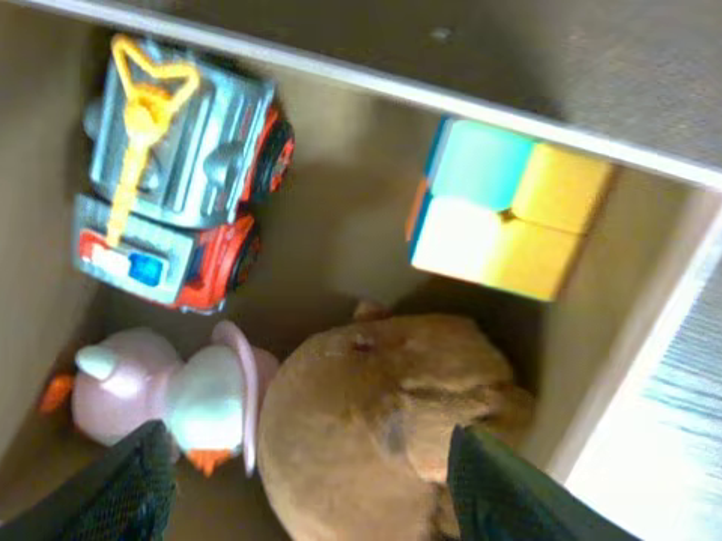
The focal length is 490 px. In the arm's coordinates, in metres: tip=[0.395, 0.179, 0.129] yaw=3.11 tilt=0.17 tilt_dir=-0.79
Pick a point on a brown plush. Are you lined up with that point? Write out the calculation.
Brown plush: at (385, 380)
Where the gripper would land: (354, 256)
Error right in the picture ~ 0.015 m
Error up in the picture ~ -0.020 m
Picture right, in the arm's axes = (cos(yaw), sin(yaw)) = (cos(3.11), sin(3.11)) = (-1.000, 0.032)
Picture up, in the arm's axes = (-sin(yaw), cos(yaw)) = (-0.032, -1.000)
Move = error right * picture right + error up * picture up = 0.015 * (-1.000, 0.032) + (-0.020) * (-0.032, -1.000) = (-0.014, 0.020) m
Target = tip + move = (0.395, 0.179) + (-0.014, 0.020) = (0.381, 0.199) m
Length of the move = sqrt((-0.014)**2 + 0.020**2) = 0.024 m
Lined up (within 0.02 m)? 0.024 >= 0.02, so no
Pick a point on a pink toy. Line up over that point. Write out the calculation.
Pink toy: at (137, 385)
Where the gripper would land: (354, 256)
Error right in the picture ~ -0.087 m
Error up in the picture ~ -0.046 m
Picture right, in the arm's axes = (cos(yaw), sin(yaw)) = (cos(3.11), sin(3.11)) = (-1.000, 0.032)
Picture up, in the arm's axes = (-sin(yaw), cos(yaw)) = (-0.032, -1.000)
Move = error right * picture right + error up * picture up = -0.087 * (-1.000, 0.032) + (-0.046) * (-0.032, -1.000) = (0.088, 0.043) m
Target = tip + move = (0.395, 0.179) + (0.088, 0.043) = (0.483, 0.222) m
Length of the move = sqrt(0.088**2 + 0.043**2) = 0.098 m
Lined up before the move (within 0.02 m)? 0.098 >= 0.02, so no
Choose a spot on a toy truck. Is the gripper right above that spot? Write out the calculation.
Toy truck: at (185, 122)
Where the gripper would land: (354, 256)
Error right in the picture ~ -0.047 m
Error up in the picture ~ 0.060 m
Picture right, in the arm's axes = (cos(yaw), sin(yaw)) = (cos(3.11), sin(3.11)) = (-1.000, 0.032)
Picture up, in the arm's axes = (-sin(yaw), cos(yaw)) = (-0.032, -1.000)
Move = error right * picture right + error up * picture up = -0.047 * (-1.000, 0.032) + 0.060 * (-0.032, -1.000) = (0.045, -0.062) m
Target = tip + move = (0.395, 0.179) + (0.045, -0.062) = (0.440, 0.117) m
Length of the move = sqrt(0.045**2 + (-0.062)**2) = 0.077 m
Lined up (within 0.02 m)? 0.077 >= 0.02, so no
